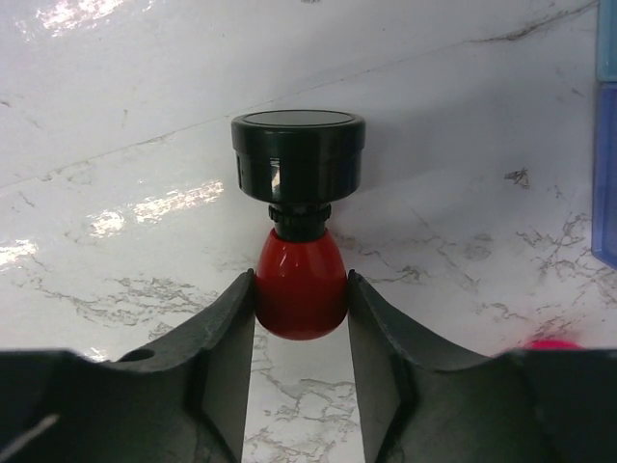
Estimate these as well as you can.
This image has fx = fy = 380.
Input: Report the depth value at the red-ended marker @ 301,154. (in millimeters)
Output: Close to 104 mm.
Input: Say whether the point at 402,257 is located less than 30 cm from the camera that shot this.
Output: yes
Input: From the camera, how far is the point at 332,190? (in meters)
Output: The point at 332,190 sits about 0.112 m away.
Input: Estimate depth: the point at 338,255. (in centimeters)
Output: The camera is 13.7 cm from the point at 338,255.
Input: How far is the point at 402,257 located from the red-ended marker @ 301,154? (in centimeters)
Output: ~7.7 cm
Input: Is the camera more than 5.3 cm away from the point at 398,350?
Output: yes
